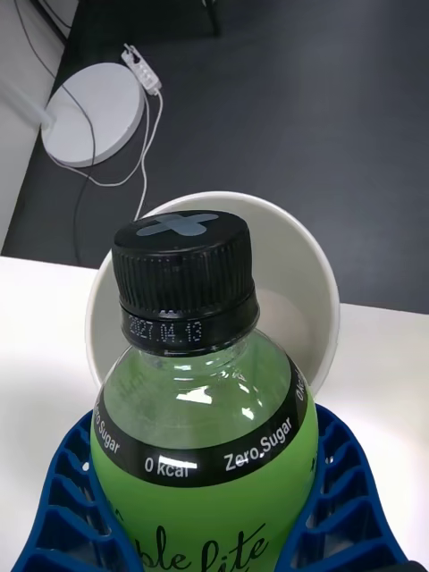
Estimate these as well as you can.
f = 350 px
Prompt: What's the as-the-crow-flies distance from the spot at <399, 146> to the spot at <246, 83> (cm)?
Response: It's about 69.1 centimetres.

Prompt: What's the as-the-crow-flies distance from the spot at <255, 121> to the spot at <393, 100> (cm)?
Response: It's about 51.0 centimetres.

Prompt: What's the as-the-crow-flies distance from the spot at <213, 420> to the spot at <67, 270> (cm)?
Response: It's about 58.1 centimetres.

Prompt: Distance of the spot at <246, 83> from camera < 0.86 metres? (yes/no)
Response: No

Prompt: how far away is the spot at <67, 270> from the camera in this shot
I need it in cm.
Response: 61.1 centimetres or so.

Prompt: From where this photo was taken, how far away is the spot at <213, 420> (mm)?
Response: Somewhere near 92 millimetres.

